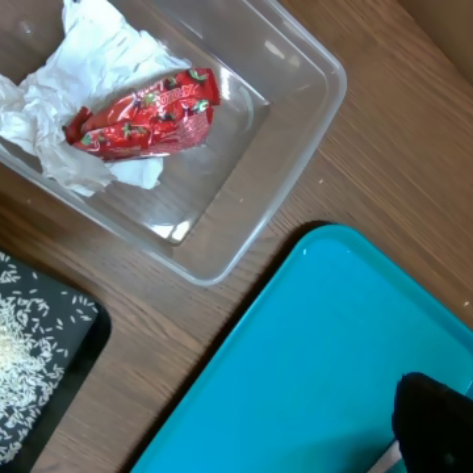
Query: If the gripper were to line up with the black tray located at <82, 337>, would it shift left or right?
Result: left
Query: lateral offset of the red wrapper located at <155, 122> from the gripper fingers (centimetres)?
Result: left 2.8
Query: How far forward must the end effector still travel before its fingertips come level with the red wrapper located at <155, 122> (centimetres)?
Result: 24.2
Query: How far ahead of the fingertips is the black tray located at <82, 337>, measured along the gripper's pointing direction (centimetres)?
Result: 22.2
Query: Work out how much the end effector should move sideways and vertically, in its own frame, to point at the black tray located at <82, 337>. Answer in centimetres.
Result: left 9.7 and down 16.7
